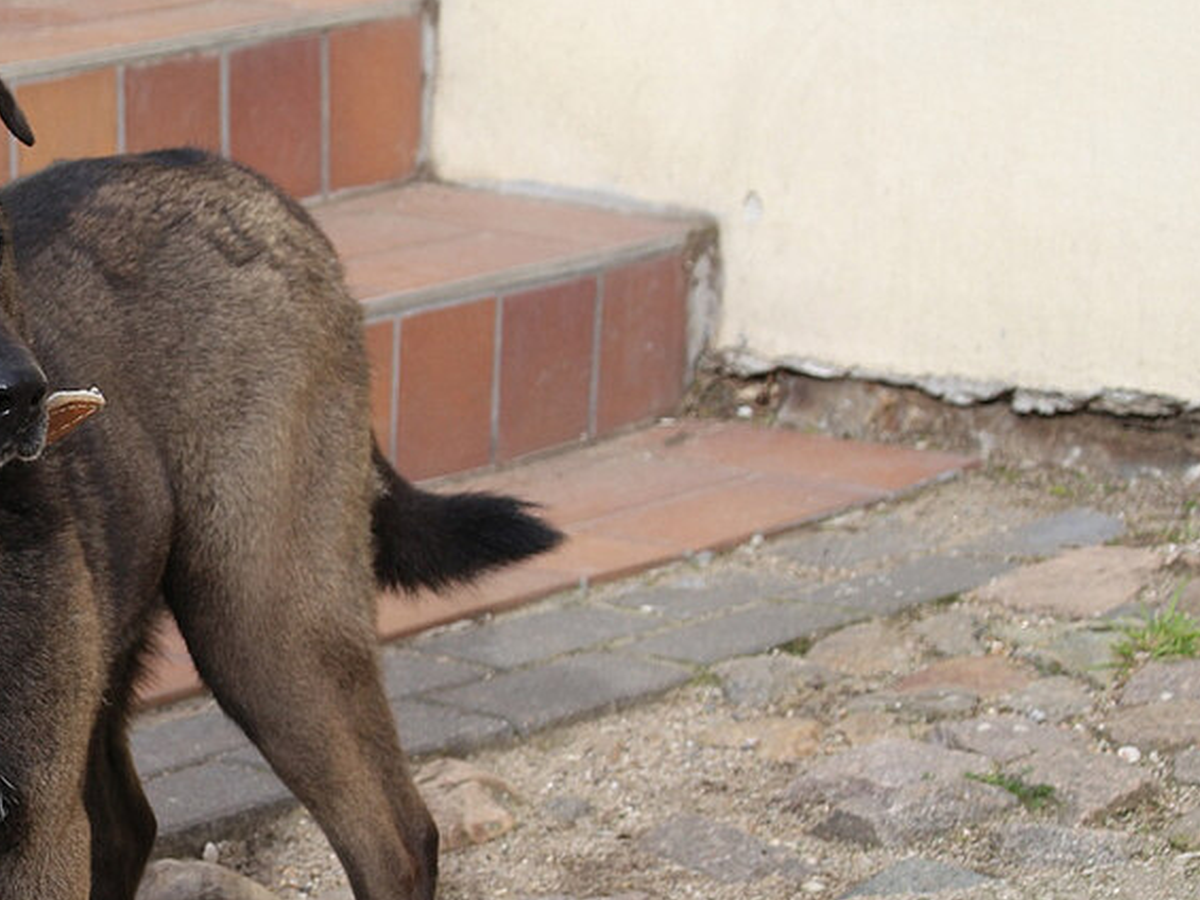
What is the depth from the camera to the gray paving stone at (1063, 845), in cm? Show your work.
Edges: (993, 845), (1135, 845)
Physical size across the view: about 23.0 cm
Size in the image = 1135 - 993 = 142 px
Focal length: about 2540 px
Distance from the camera = focal length * physical size / size in the image = 2540 * 23.0 / 142 = 411.4 cm
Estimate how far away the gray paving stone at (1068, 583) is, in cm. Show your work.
Edges: (975, 597), (1161, 557)
Physical size across the view: about 40.0 cm
Size in the image = sqrt((1161 - 975)^2 + (597 - 557)^2) = 190 px
Distance from the camera = focal length * physical size / size in the image = 2540 * 40.0 / 190 = 534.7 cm
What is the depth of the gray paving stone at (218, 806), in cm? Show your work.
Edges: (158, 832), (288, 791)
Physical size across the view: about 24.6 cm
Size in the image = sqrt((288 - 158)^2 + (832 - 791)^2) = 136 px
Distance from the camera = focal length * physical size / size in the image = 2540 * 24.6 / 136 = 459.4 cm
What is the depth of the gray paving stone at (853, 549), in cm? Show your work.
Edges: (768, 552), (920, 537)
Physical size across the view: about 34.5 cm
Size in the image = sqrt((920 - 768)^2 + (552 - 537)^2) = 153 px
Distance from the camera = focal length * physical size / size in the image = 2540 * 34.5 / 153 = 572.7 cm
